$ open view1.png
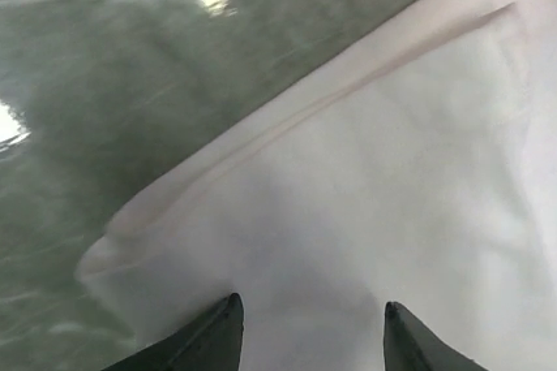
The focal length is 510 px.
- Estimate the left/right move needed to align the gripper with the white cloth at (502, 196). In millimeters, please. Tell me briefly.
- 64 mm right or so.
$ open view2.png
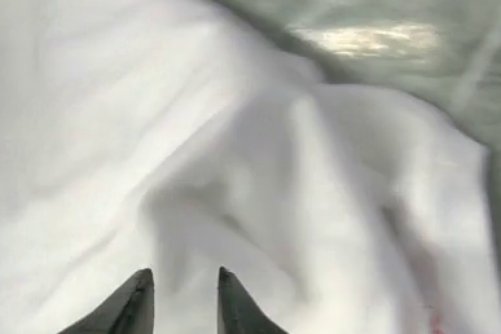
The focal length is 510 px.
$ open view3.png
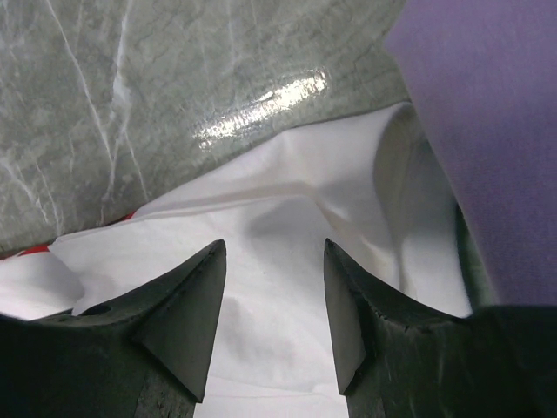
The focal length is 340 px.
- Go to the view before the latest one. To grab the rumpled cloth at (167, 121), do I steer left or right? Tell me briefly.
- Left, that's it.
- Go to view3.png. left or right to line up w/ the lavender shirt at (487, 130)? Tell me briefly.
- Hmm, right.
